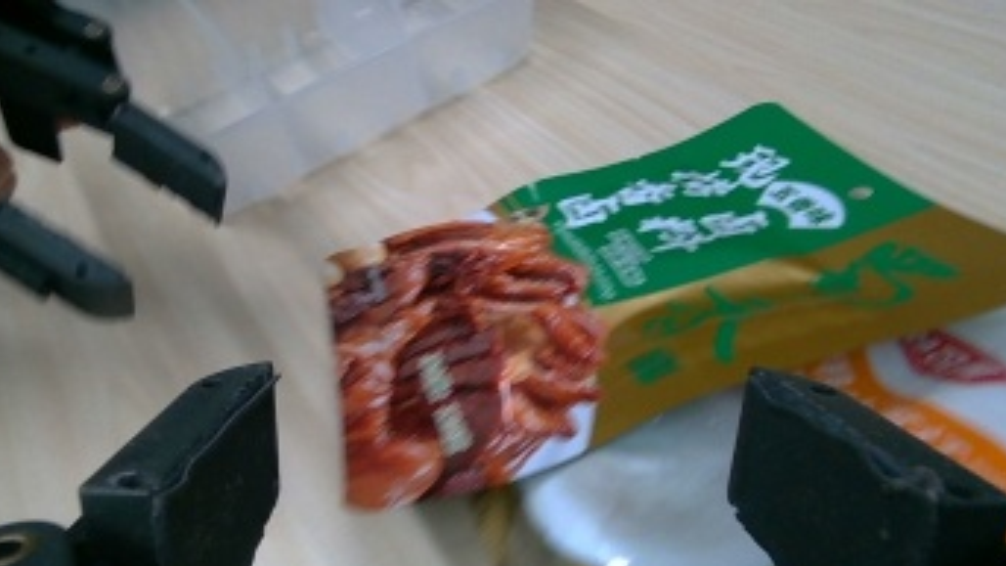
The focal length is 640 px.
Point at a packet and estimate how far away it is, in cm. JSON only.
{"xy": [673, 268], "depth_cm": 23.1}
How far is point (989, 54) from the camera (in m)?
0.309
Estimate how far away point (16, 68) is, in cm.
19.3
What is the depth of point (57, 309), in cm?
31.7
